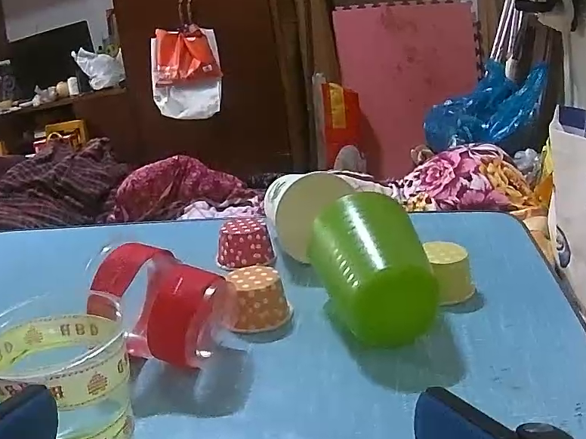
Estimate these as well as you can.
Give your best guess for how wide the green cup at [367, 253] is. Report lengths in metres.
0.062

camera to the green cup at [367, 253] distance pls
Report lengths in metres.
0.317

